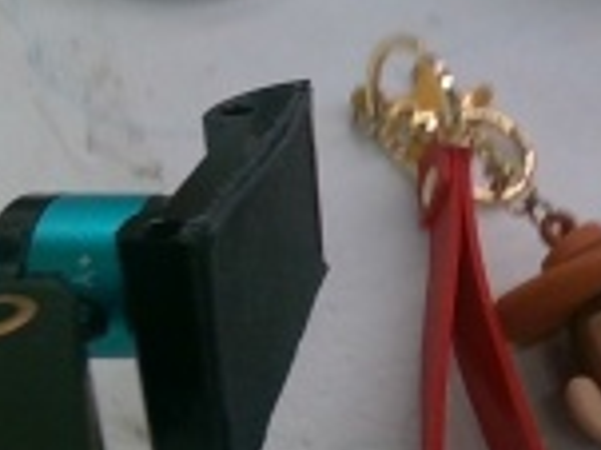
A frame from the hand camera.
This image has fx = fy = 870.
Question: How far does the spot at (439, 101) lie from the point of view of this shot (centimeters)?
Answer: Close to 19.3 centimeters.

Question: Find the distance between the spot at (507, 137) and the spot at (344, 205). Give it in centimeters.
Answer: It's about 4.3 centimeters.

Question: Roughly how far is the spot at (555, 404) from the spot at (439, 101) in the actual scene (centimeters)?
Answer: Around 7.3 centimeters.

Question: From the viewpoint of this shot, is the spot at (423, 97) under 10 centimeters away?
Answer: Nope

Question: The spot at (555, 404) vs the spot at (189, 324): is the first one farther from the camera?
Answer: Yep

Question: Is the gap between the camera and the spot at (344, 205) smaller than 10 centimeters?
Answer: Nope

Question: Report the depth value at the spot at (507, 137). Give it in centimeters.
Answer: The depth is 19.6 centimeters.

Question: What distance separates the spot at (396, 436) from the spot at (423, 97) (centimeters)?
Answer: Somewhere around 7.8 centimeters.

